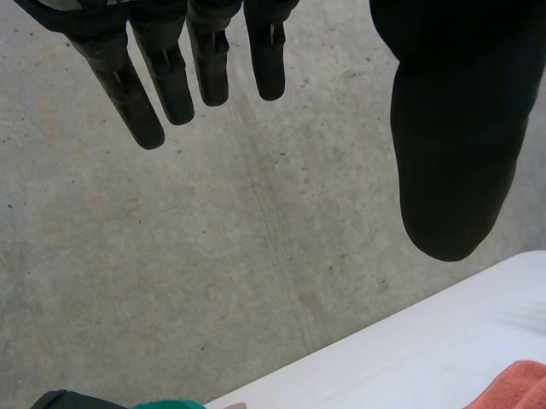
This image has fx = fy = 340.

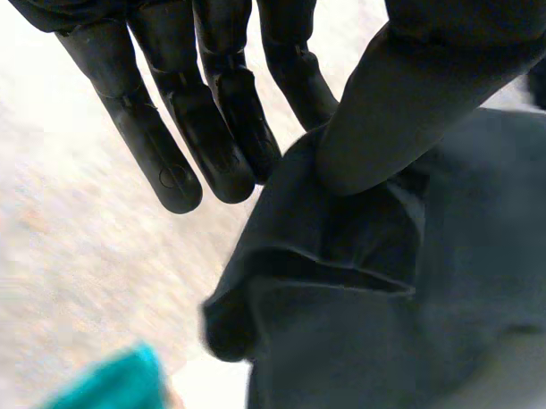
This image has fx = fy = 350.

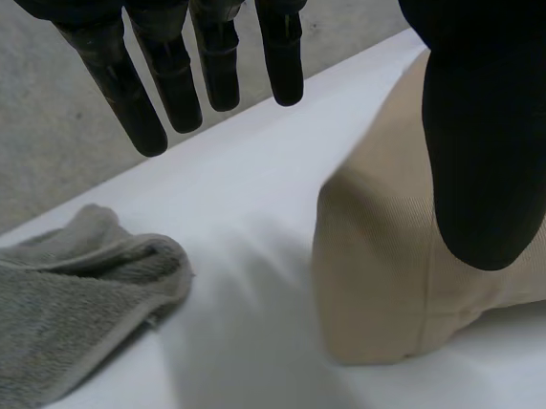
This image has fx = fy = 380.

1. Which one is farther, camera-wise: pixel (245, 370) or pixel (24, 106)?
Farther: pixel (24, 106)
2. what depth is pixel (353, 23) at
Roughly 70.8 centimetres.
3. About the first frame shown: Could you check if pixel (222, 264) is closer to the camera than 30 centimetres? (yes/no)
no
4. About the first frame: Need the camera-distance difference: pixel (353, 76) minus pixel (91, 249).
Looks like 18.3 centimetres.
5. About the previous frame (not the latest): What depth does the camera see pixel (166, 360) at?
I'd say 69.1 centimetres.
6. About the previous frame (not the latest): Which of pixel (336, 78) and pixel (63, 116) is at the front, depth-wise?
It looks like pixel (63, 116) is nearer.
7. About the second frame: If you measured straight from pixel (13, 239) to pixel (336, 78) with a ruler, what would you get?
Estimated: 79.2 centimetres.
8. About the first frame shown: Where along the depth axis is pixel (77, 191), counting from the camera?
Estimated at 62.0 centimetres.
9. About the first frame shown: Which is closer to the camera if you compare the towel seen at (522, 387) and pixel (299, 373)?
Should be the towel seen at (522, 387).
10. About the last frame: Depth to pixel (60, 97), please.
53.8 centimetres from the camera.
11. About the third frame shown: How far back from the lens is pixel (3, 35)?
Looks like 49.4 centimetres.
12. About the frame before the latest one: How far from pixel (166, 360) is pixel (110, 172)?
Somewhere around 39.0 centimetres.
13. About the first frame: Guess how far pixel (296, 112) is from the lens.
I'd estimate 75.2 centimetres.
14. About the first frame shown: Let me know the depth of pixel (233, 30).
About 73.0 centimetres from the camera.
